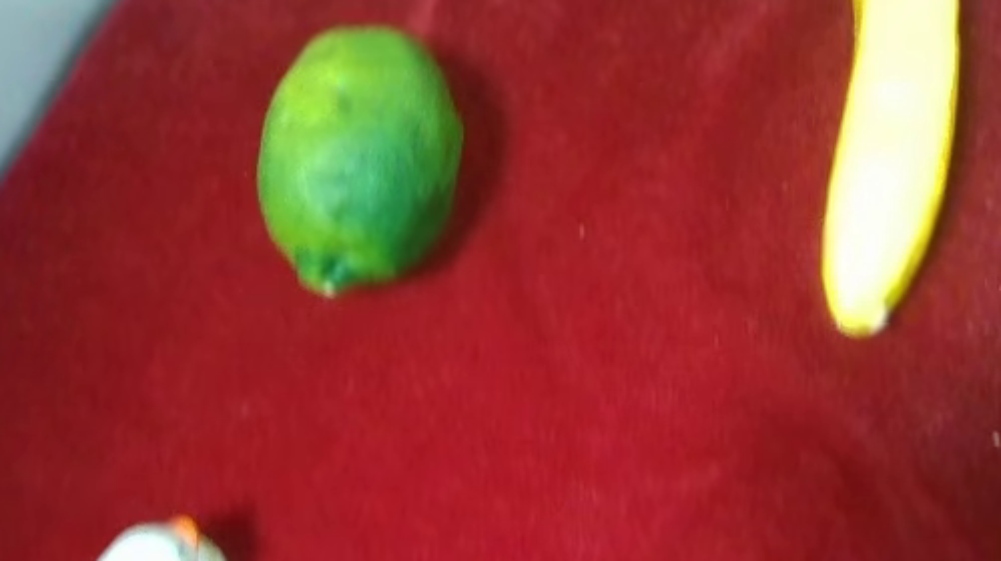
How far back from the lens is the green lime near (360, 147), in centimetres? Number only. 35.9
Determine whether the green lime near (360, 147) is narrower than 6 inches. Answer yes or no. Yes.
